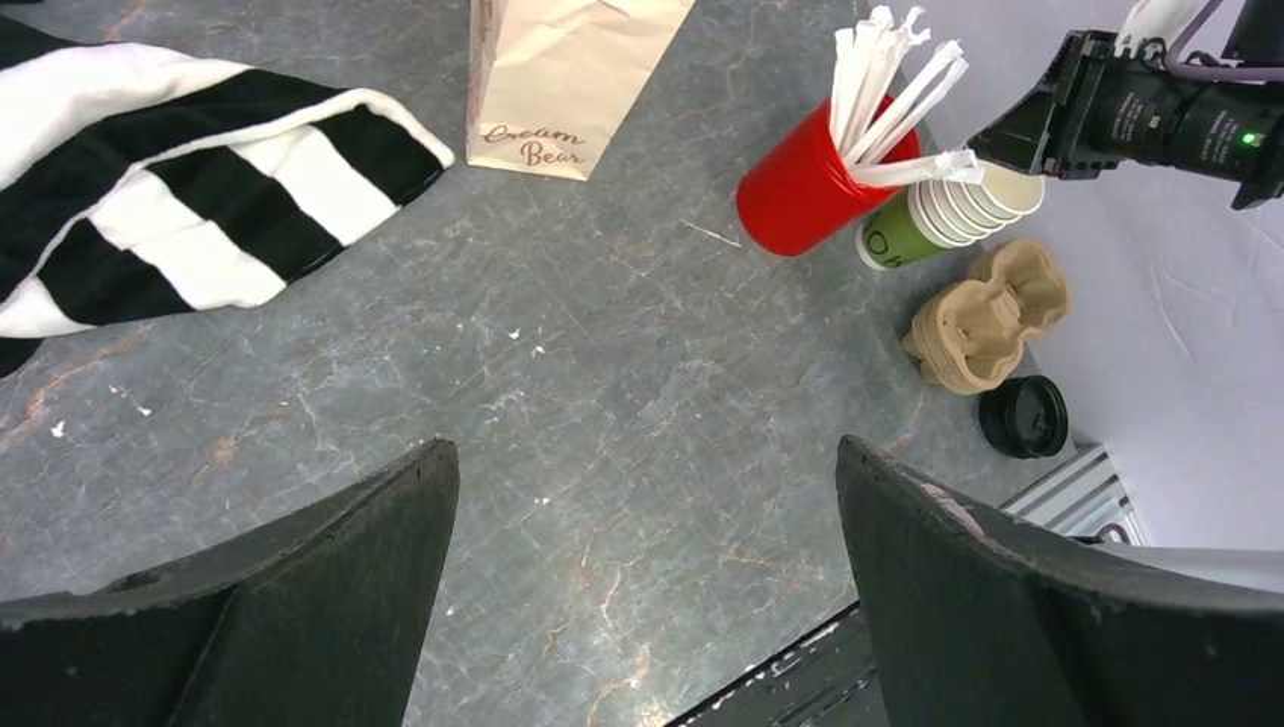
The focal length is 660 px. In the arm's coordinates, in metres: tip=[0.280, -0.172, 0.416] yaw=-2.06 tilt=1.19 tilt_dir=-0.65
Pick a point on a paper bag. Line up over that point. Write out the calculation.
Paper bag: pixel (564, 53)
Going straight down, the gripper lands at: (460, 522)
Error right in the picture ≈ 0.031 m
Error up in the picture ≈ 0.310 m
Picture right, in the arm's axes = (cos(yaw), sin(yaw)) = (cos(-2.06), sin(-2.06)) = (-0.470, -0.883)
Picture up, in the arm's axes = (-sin(yaw), cos(yaw)) = (0.883, -0.470)
Move = error right × picture right + error up × picture up = 0.031 × (-0.470, -0.883) + 0.310 × (0.883, -0.470) = (0.259, -0.173) m
Target = tip + move = (0.280, -0.172) + (0.259, -0.173) = (0.539, -0.345) m
Length of the move = √(0.259² + (-0.173)²) = 0.311 m
Lined up before the move (within 0.02 m)? 0.311 ≥ 0.02, so no
